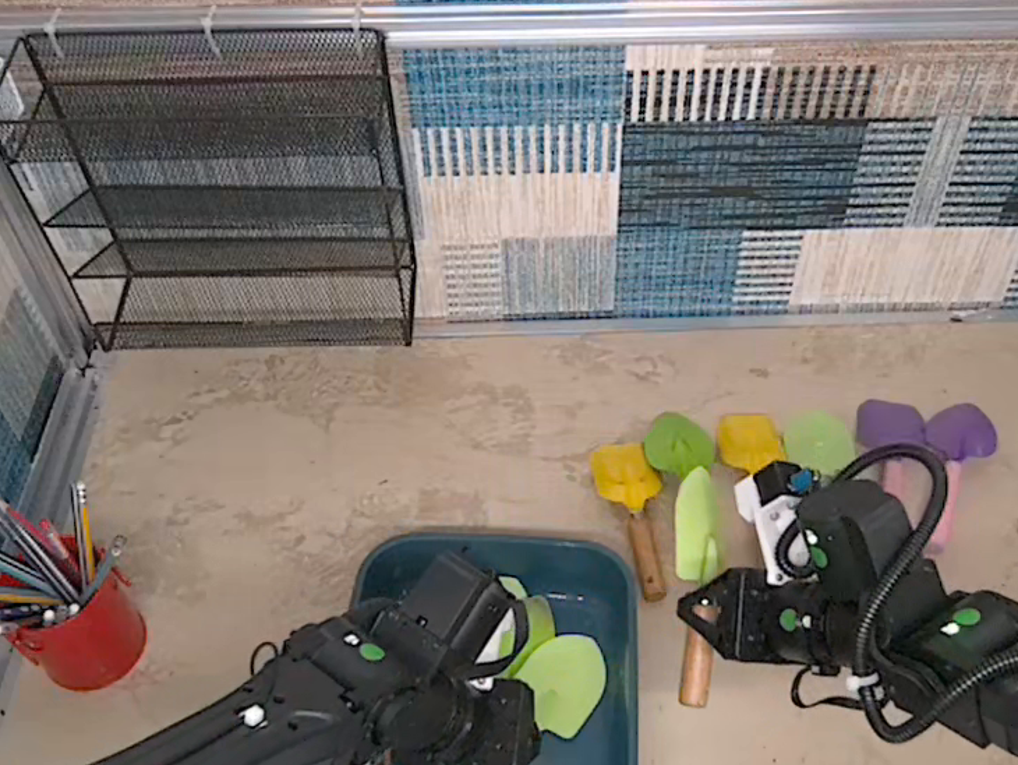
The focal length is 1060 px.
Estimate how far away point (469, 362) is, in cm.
120.6
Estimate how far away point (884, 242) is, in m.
1.20
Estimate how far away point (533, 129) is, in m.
1.08
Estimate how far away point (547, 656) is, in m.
0.96
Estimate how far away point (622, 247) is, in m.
1.20
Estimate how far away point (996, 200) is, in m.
1.15
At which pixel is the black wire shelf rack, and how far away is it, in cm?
(184, 184), 111.0 cm
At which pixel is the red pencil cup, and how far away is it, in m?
(102, 642), 0.973 m
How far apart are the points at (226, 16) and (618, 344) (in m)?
0.53
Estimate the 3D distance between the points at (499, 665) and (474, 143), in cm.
58.4
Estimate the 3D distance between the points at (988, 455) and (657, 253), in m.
0.42
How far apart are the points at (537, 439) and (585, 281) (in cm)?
21.3
